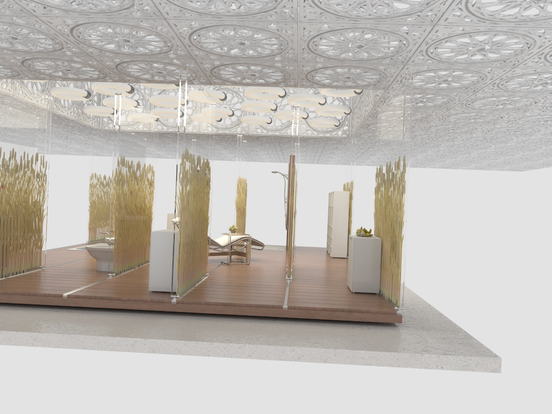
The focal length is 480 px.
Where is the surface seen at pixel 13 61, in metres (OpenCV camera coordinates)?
(-3.33, -1.84, 6.07)

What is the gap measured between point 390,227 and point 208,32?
2.99 m

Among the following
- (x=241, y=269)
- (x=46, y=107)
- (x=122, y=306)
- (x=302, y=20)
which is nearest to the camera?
(x=302, y=20)

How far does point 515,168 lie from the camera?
17.5 m

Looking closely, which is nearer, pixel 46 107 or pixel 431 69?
pixel 431 69

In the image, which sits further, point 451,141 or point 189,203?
point 451,141

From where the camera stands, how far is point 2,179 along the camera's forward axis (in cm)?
614

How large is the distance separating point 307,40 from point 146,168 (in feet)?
13.5

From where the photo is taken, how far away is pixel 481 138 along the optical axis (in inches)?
421

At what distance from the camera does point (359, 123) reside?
9766 mm

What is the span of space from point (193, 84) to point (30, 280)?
3.32 m

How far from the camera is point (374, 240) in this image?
623 centimetres

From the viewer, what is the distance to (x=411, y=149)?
519 inches

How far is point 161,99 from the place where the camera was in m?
9.06

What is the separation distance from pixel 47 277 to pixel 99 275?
26.7 inches

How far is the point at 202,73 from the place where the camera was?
6.26 meters

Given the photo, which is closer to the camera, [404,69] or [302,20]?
[302,20]

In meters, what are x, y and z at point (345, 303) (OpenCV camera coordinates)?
(0.81, 1.12, 5.54)

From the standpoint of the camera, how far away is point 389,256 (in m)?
5.69

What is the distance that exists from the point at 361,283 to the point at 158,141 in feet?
30.0

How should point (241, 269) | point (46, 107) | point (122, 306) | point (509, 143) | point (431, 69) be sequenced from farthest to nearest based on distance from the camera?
point (509, 143), point (241, 269), point (46, 107), point (431, 69), point (122, 306)

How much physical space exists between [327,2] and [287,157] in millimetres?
12695

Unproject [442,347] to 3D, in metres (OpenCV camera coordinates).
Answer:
(1.56, 1.32, 4.48)
